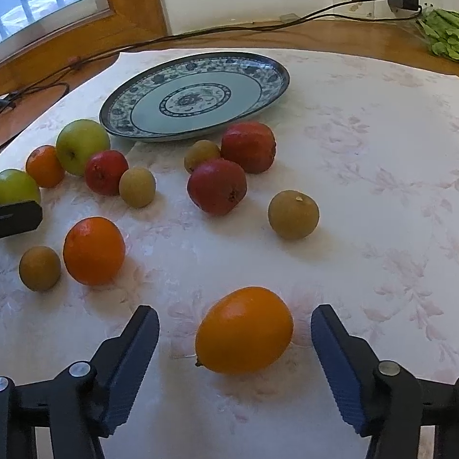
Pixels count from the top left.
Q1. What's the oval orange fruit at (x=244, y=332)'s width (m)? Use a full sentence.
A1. The physical width of the oval orange fruit at (x=244, y=332) comes out to 0.035 m.

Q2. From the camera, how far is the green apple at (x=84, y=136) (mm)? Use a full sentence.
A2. In camera coordinates, the green apple at (x=84, y=136) has a depth of 187 mm.

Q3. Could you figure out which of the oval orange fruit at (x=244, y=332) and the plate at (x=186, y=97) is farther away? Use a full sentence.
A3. Of the oval orange fruit at (x=244, y=332) and the plate at (x=186, y=97), the one farther from the camera is the plate.

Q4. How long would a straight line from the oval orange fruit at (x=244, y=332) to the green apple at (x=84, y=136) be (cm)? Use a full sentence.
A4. The distance separating the oval orange fruit at (x=244, y=332) and the green apple at (x=84, y=136) is roughly 17.7 cm.

